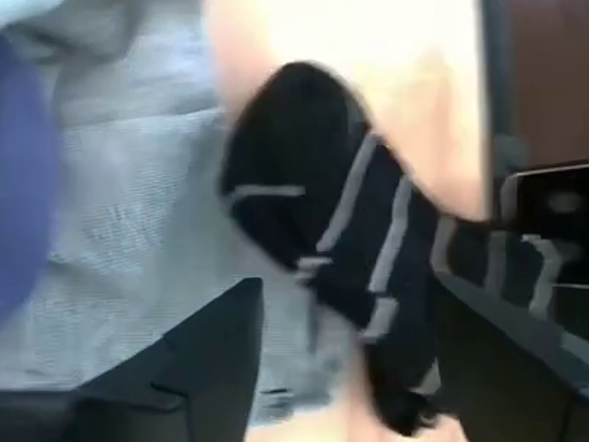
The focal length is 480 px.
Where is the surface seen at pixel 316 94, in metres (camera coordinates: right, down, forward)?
(0.006, -0.035, 0.130)

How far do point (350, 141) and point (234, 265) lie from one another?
4.8 centimetres

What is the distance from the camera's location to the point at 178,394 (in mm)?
61

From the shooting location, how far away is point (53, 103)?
0.332 feet

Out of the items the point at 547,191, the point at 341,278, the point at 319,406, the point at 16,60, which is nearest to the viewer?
the point at 16,60

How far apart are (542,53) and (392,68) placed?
1.063ft

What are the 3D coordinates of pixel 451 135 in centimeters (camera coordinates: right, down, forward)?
(6.2, -3.4, 18.6)

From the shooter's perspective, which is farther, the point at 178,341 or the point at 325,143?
the point at 325,143

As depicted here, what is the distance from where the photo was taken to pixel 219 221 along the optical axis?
0.121m

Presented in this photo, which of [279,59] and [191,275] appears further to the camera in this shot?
[279,59]

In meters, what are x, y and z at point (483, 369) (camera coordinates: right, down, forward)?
(0.032, 0.025, 0.080)

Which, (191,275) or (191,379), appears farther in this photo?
(191,275)

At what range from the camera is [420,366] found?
116 millimetres

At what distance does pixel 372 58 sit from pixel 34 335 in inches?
5.28

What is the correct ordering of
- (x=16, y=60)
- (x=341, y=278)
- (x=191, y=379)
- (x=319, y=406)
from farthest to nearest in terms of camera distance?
(x=319, y=406) > (x=341, y=278) > (x=16, y=60) > (x=191, y=379)

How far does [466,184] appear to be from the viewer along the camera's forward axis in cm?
18.9

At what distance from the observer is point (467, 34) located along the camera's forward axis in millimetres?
195

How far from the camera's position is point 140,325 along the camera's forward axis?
11.1 cm

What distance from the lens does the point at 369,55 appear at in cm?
16.7

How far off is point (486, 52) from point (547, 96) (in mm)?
258

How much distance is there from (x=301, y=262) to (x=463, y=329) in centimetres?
3.8

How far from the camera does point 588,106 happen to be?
1.343ft

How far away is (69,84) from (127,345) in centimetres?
6.0
